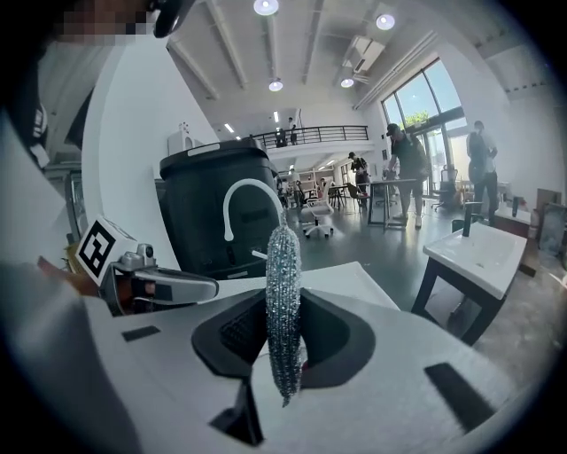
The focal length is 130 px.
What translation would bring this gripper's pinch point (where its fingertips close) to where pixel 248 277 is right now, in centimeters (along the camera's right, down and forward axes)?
(-17.4, 21.3, 51.1)

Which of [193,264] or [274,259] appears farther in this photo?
[193,264]

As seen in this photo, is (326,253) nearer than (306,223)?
Yes

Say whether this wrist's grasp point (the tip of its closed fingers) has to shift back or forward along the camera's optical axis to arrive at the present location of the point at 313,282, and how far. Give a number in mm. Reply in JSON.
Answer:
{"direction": "forward", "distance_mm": 299}

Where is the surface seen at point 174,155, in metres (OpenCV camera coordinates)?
(-0.439, -0.267, 0.402)

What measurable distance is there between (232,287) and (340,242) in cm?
174.4

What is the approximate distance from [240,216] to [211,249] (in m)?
0.207

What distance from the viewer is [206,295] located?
142 mm

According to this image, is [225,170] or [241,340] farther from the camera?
[225,170]

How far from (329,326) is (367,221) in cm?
277.4

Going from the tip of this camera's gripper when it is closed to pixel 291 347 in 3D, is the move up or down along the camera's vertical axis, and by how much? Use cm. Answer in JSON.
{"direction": "down", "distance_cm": 4.1}

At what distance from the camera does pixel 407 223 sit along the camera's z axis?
1.808m

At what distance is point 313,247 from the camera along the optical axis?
1.897 meters

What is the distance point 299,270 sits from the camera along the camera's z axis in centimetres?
8.4

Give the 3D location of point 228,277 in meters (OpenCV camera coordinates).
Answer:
(-0.278, 0.263, 0.593)

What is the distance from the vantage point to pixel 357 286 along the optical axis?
35.5 centimetres

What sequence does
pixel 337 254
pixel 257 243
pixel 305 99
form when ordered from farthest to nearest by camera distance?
pixel 305 99 > pixel 337 254 > pixel 257 243

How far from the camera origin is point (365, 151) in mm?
4832

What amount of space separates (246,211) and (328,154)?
233.08 inches

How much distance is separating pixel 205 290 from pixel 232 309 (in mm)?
109

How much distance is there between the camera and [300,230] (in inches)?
101.89

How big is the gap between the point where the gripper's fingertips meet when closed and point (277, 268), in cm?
3.5

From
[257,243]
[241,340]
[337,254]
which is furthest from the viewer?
[337,254]

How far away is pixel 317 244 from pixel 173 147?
2.479 metres

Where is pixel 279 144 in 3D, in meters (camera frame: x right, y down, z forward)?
(-0.238, -3.363, 5.171)

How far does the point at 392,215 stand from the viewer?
2.119 meters

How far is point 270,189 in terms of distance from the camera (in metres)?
0.314
